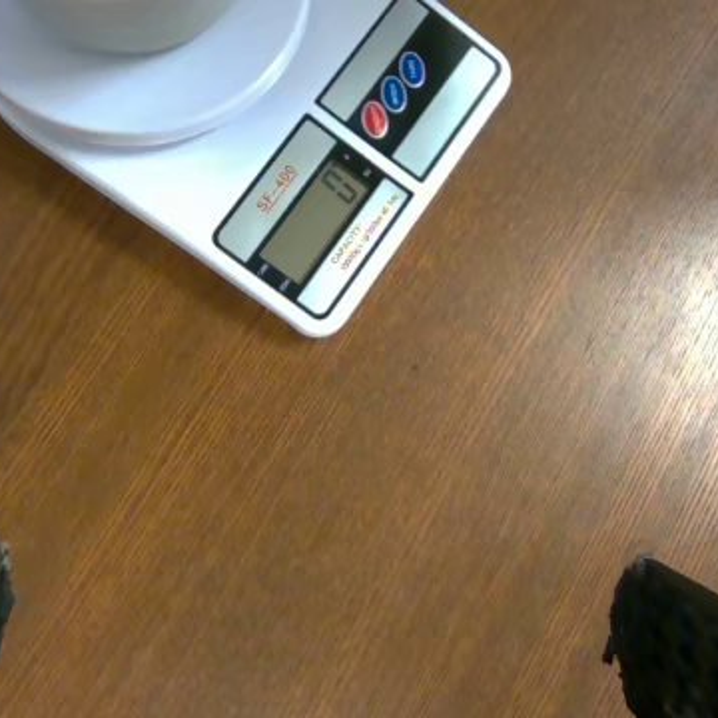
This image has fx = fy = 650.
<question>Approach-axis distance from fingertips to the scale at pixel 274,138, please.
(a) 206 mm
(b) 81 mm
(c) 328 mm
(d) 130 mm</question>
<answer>a</answer>
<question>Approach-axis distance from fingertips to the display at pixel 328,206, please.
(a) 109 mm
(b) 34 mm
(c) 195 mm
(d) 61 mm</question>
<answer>c</answer>
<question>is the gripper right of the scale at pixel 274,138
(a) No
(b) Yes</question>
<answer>b</answer>
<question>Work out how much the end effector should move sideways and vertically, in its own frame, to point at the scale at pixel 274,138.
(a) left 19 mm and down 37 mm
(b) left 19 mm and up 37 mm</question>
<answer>b</answer>
